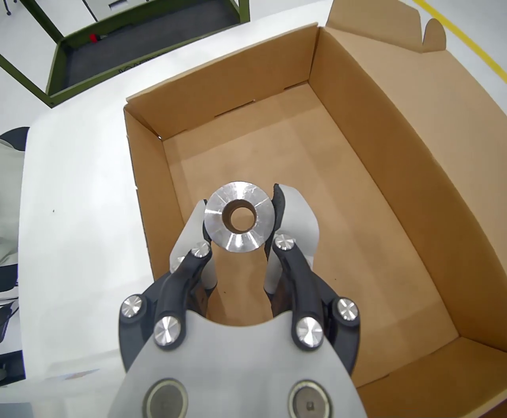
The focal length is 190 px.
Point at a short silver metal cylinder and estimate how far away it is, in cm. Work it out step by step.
Pixel: (236, 195)
Endpoints: (239, 181), (239, 252)
Apparent span = 252 - 181 = 71 px
True span: about 3.9 cm
Depth = focal length * true span / apparent span = 190 * 3.9 / 71 = 10.4 cm
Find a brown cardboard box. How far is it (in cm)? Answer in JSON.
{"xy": [363, 115], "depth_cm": 17.3}
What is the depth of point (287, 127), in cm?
22.2
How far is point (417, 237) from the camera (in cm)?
15.9
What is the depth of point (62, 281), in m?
0.208
